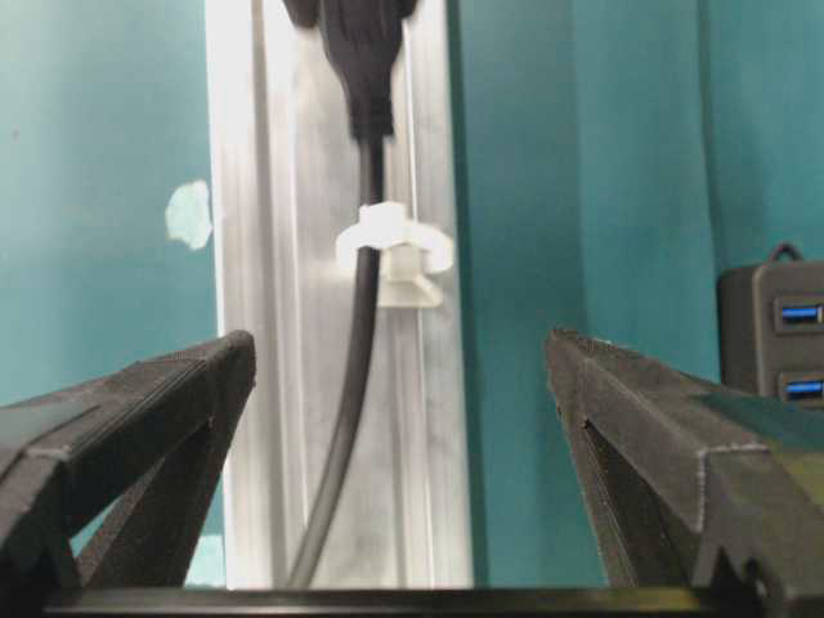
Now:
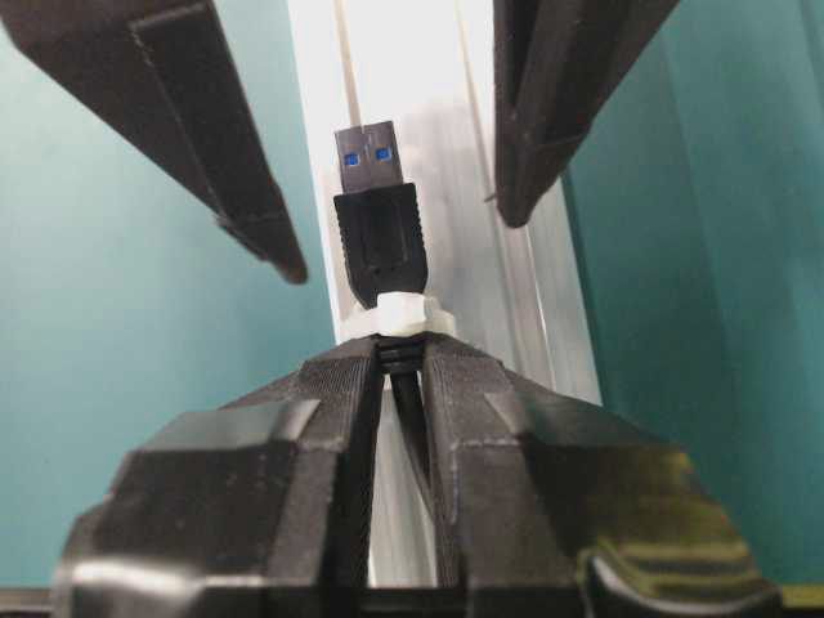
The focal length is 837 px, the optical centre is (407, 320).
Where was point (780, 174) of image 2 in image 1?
out of view
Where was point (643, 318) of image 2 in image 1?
out of view
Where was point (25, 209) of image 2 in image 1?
out of view
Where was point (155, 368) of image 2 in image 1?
out of view
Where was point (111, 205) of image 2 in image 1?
out of view
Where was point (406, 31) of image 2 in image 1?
out of view
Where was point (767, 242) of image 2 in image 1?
out of view
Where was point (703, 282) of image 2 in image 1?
out of view
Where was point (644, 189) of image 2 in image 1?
out of view
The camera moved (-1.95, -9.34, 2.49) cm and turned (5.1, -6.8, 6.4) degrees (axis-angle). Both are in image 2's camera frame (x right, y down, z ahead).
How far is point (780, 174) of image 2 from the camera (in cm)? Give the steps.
Same point in image 1: out of view, so can't triangulate
Depth by eye ~ 23.4 cm
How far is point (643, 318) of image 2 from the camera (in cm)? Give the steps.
Same point in image 1: out of view, so can't triangulate
Depth by eye ~ 22.7 cm
